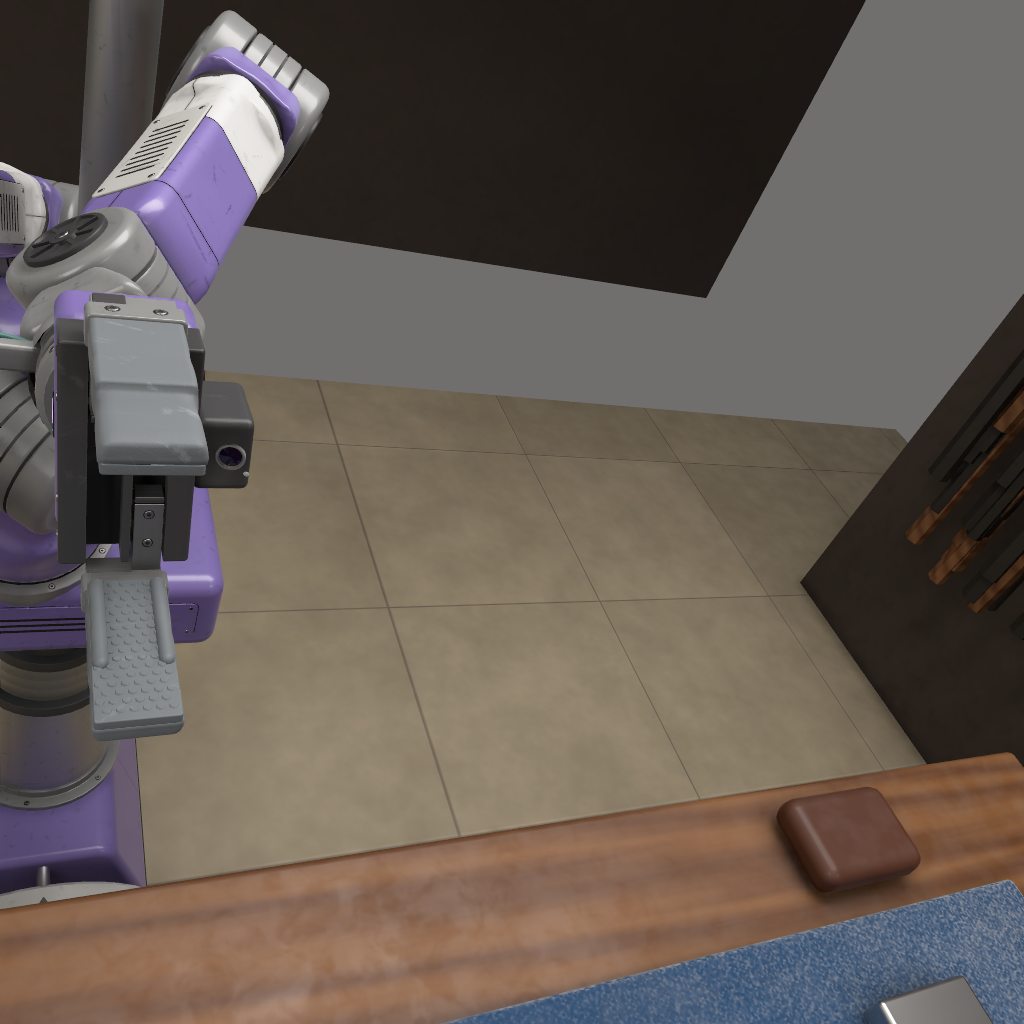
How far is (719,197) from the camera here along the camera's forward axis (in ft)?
12.982

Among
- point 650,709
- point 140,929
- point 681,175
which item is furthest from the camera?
point 681,175

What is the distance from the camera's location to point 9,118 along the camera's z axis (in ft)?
9.438

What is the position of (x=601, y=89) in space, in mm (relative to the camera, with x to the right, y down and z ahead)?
(328, -1548, 3442)

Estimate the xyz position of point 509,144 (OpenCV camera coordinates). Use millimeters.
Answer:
(-9, -1360, 3476)

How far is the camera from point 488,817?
1.918m

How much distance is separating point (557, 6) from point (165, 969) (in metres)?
3.209

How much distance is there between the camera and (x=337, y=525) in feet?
7.860

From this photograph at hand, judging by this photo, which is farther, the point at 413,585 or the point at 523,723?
the point at 413,585

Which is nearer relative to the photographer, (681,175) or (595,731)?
(595,731)

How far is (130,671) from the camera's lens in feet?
1.075

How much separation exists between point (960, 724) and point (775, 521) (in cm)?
92.2

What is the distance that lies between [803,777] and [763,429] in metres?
1.614

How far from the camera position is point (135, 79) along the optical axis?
2.428ft

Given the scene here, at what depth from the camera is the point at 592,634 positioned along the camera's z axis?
7.945 feet

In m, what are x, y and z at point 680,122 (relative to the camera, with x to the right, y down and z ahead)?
(0.654, -1.511, 3.645)

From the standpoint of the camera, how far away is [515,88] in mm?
3333

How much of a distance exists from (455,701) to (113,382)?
1892 millimetres

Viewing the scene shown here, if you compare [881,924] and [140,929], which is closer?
[140,929]

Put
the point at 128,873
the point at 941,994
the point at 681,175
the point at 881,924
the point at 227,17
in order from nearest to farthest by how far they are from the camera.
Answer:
1. the point at 227,17
2. the point at 941,994
3. the point at 881,924
4. the point at 128,873
5. the point at 681,175

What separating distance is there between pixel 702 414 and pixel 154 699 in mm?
3312

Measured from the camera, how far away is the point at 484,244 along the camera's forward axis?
12.282ft

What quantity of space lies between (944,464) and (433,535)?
127.0 centimetres
